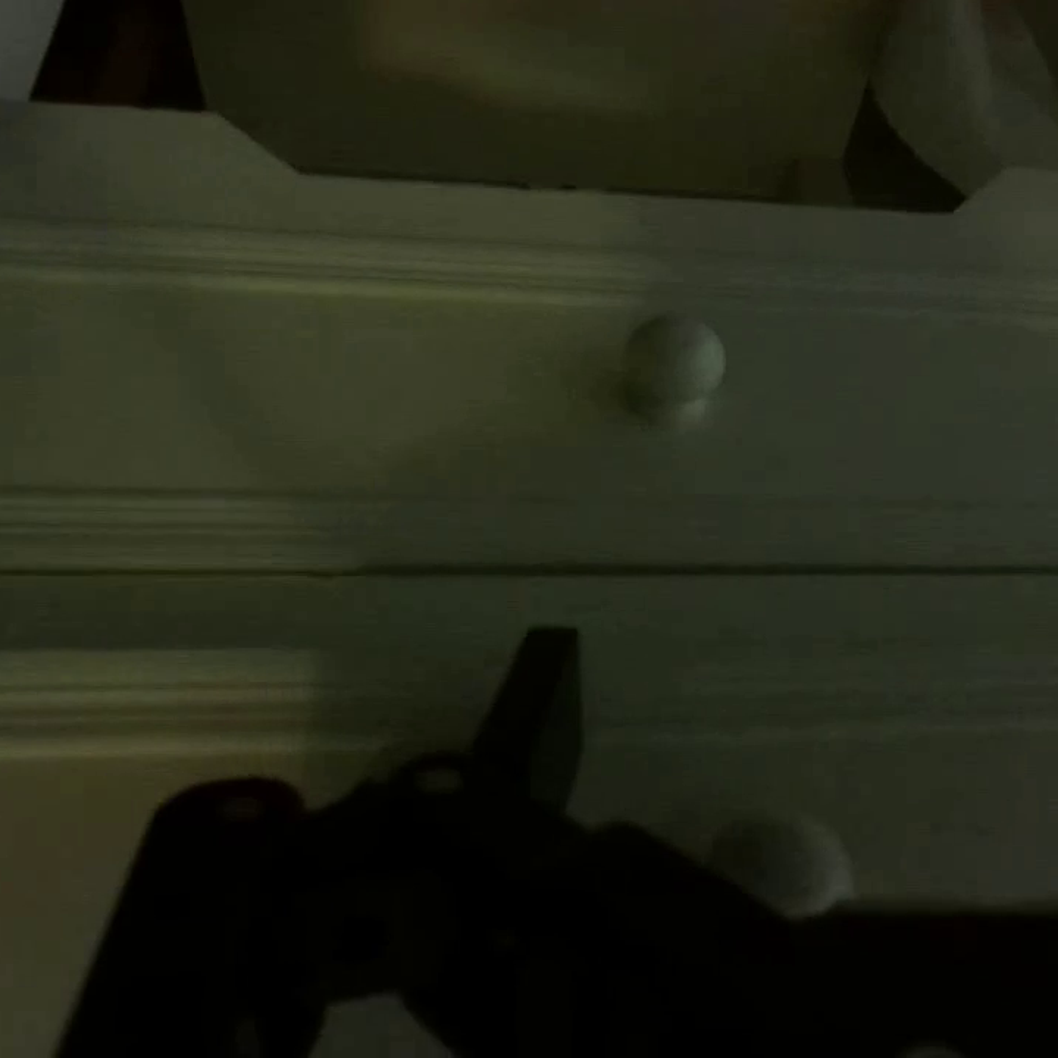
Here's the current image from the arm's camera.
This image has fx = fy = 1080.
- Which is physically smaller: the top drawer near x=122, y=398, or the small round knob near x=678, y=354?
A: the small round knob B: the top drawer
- A
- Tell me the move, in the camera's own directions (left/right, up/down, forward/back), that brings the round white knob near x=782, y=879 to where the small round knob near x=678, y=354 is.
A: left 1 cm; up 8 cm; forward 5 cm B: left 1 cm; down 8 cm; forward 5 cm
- A
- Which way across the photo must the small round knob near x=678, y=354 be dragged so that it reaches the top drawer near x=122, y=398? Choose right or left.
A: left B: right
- A
